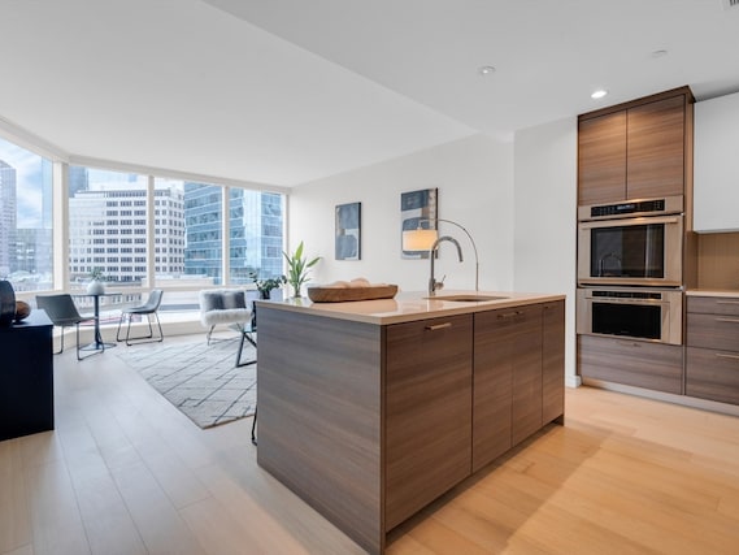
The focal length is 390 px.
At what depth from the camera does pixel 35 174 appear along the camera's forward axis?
467 cm

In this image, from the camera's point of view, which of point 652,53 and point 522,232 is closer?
point 652,53

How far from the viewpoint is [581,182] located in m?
3.31

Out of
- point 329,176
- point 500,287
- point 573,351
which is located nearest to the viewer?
point 573,351

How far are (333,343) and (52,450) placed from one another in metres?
1.92

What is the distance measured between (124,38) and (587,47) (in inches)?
113

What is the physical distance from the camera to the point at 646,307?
300cm

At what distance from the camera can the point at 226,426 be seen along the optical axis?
252 centimetres

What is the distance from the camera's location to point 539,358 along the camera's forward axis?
2286 millimetres

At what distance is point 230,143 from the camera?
466 centimetres

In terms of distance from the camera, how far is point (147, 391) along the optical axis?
3213mm

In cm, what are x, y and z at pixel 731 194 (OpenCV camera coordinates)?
(263, -60, 279)

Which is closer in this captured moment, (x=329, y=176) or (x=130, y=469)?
(x=130, y=469)

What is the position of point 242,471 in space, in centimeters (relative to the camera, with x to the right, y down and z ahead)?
(-64, 98, 195)

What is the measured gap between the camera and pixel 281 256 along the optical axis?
24.1 feet

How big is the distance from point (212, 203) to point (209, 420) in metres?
4.82

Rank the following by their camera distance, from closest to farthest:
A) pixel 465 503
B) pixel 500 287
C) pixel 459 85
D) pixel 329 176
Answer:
pixel 465 503 < pixel 459 85 < pixel 500 287 < pixel 329 176

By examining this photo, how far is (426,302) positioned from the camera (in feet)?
6.48

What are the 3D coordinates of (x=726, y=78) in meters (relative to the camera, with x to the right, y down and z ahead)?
(2.48, -1.38, 2.67)

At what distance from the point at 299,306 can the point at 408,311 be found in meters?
0.49

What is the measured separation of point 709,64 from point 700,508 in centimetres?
261

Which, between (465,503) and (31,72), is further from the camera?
(31,72)

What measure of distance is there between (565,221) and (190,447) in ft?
11.0
